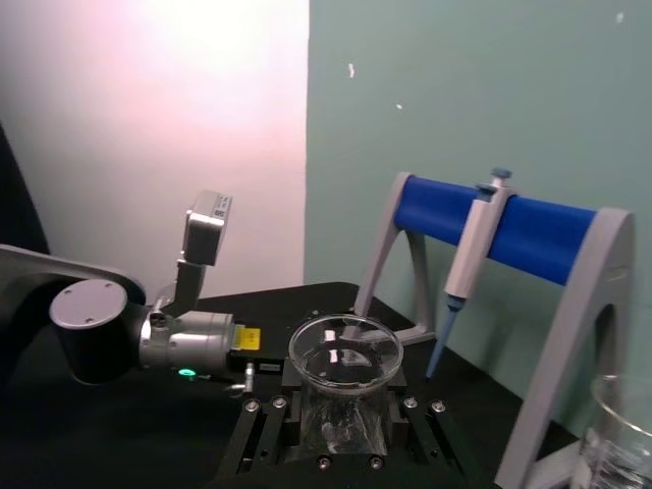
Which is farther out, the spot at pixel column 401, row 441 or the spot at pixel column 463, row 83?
It would be the spot at pixel column 463, row 83.
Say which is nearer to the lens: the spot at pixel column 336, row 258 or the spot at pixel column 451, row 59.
That would be the spot at pixel column 451, row 59.
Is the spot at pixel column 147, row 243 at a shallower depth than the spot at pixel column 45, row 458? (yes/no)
no
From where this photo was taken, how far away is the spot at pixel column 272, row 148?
I'd estimate 101.5 cm.
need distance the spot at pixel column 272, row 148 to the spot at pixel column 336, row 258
Looks like 32.5 cm.
